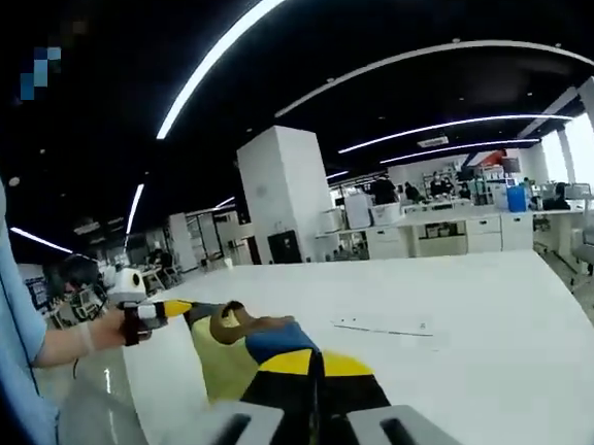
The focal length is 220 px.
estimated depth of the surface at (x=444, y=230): 402.5 centimeters
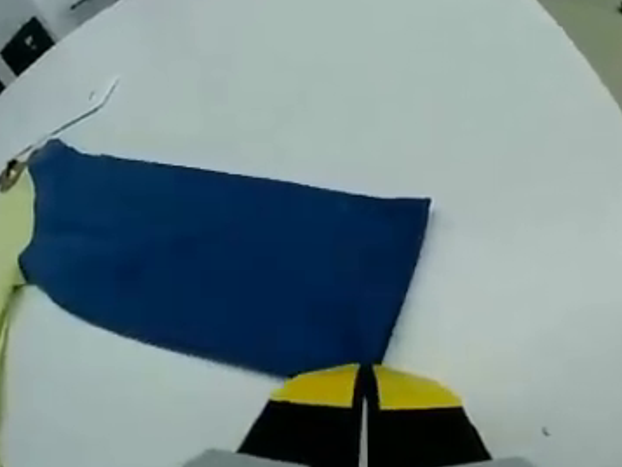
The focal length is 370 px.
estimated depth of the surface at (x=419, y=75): 20.5 centimeters
